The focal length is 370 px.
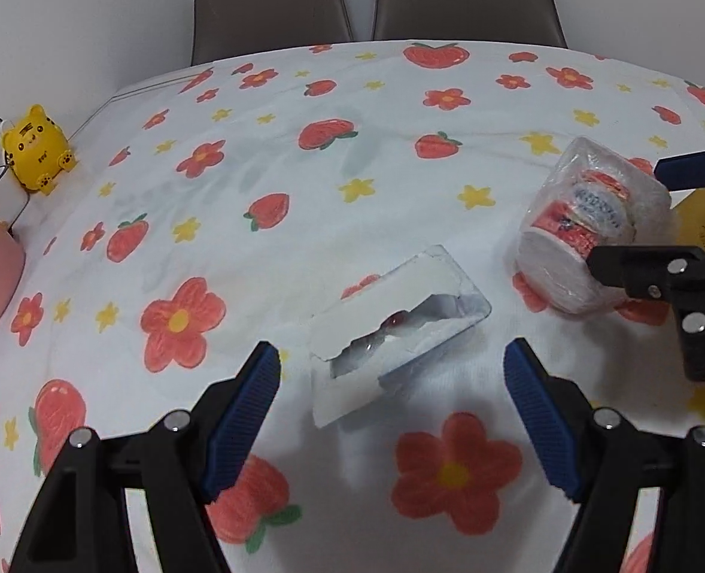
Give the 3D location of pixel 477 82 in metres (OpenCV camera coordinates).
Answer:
(0.120, -0.198, 0.305)

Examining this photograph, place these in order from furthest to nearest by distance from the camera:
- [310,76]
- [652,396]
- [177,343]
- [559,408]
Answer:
[310,76], [177,343], [652,396], [559,408]

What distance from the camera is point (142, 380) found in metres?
0.193

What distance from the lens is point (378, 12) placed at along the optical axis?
0.646 meters

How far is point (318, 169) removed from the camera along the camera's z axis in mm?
265

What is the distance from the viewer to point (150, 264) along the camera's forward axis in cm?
24.7

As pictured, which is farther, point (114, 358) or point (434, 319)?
point (114, 358)

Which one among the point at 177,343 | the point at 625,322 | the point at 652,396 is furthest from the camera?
the point at 177,343

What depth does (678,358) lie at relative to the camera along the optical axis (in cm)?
13.3

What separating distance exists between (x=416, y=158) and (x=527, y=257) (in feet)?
0.422

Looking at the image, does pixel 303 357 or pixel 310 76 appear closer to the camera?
pixel 303 357

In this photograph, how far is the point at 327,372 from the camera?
14.7 centimetres

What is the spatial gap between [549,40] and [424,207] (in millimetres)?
734

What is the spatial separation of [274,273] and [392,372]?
0.375 feet

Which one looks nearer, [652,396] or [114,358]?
[652,396]

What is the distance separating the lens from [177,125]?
37.6cm

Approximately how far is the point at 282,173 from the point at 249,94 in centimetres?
18.5

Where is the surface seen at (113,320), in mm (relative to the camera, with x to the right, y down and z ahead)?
(-173, 28, 224)

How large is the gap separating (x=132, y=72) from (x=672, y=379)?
977 mm

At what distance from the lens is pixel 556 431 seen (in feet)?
0.235

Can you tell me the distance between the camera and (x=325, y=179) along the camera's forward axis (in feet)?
0.842

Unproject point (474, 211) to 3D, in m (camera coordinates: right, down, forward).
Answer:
(0.075, -0.046, 0.214)

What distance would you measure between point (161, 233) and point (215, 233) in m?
0.056
